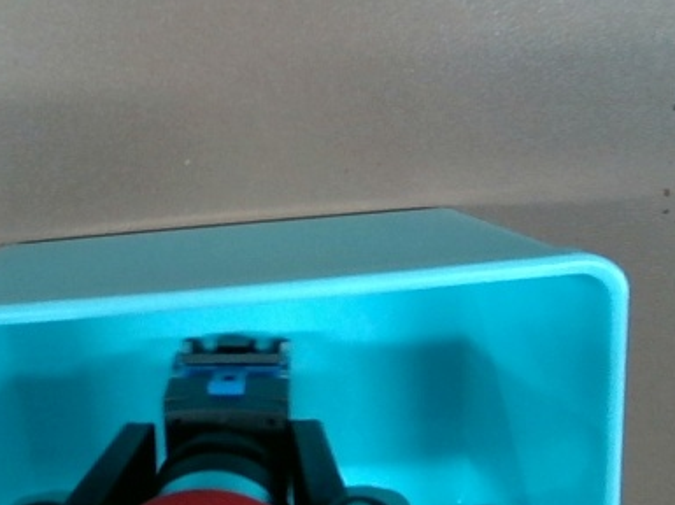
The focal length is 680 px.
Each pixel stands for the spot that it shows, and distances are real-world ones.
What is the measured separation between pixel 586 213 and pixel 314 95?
0.081 metres

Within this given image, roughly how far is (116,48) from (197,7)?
0.023 metres

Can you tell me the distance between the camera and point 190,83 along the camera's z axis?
16.8cm

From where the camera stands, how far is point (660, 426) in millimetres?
215

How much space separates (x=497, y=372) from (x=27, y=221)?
0.127 metres

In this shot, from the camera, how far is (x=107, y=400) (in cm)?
19.1

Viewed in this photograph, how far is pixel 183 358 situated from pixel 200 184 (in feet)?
0.147

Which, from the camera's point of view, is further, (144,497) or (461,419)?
(461,419)

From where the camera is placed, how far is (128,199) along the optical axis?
6.88 inches

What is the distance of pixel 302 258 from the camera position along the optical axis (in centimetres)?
13.6

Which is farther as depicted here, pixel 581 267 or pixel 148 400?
pixel 148 400

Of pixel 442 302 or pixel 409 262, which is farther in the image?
pixel 442 302

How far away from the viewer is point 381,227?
0.165m

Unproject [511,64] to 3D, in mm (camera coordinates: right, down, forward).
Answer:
(45, -49, 178)

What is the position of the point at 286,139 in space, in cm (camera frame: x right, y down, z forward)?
(-1.3, -3.0, 17.6)

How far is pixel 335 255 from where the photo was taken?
138 mm

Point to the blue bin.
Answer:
[437,298]

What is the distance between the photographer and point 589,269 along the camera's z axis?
0.392 feet
